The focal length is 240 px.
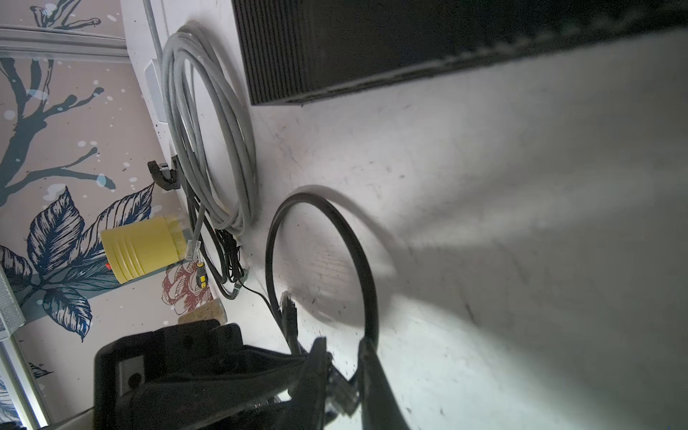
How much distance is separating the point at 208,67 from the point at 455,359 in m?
0.218

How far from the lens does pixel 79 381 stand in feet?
1.847

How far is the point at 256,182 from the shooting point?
0.204 metres

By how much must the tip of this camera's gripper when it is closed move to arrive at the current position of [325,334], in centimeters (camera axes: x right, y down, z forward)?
(-1.2, 3.7, 9.0)

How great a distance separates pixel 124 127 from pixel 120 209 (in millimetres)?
201

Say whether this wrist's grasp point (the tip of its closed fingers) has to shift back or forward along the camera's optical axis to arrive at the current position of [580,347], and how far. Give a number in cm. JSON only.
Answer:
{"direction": "back", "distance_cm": 2.9}

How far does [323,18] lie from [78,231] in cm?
80.8

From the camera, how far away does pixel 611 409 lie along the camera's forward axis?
2.51 inches

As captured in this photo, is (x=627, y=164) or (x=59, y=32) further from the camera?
(x=59, y=32)

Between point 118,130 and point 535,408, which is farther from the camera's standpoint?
point 118,130

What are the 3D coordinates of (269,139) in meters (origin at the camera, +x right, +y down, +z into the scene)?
(-0.051, -0.046, 0.165)

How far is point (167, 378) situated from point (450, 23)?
0.154 meters

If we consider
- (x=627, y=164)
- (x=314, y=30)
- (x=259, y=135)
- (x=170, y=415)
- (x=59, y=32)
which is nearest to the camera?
(x=627, y=164)

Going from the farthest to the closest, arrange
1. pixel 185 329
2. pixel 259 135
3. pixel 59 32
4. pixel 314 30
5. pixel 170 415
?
pixel 59 32, pixel 259 135, pixel 185 329, pixel 170 415, pixel 314 30

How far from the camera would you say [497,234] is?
0.073m

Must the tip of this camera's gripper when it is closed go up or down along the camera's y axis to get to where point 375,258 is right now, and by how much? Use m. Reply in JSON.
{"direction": "up", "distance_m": 0.029}

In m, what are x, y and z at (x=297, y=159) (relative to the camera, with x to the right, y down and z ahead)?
(-0.027, -0.029, 0.146)

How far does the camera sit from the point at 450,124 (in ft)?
0.243

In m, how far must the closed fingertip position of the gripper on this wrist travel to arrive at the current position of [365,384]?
0.026

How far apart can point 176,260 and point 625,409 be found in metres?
0.697

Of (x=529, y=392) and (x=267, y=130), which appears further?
(x=267, y=130)

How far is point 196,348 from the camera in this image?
5.76 inches

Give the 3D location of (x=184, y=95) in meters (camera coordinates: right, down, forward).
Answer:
(-0.168, -0.116, 0.255)

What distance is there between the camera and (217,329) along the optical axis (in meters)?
0.154

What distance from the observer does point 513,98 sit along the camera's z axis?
0.061m

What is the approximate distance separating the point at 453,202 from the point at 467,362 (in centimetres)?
6.1

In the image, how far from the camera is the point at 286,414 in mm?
60
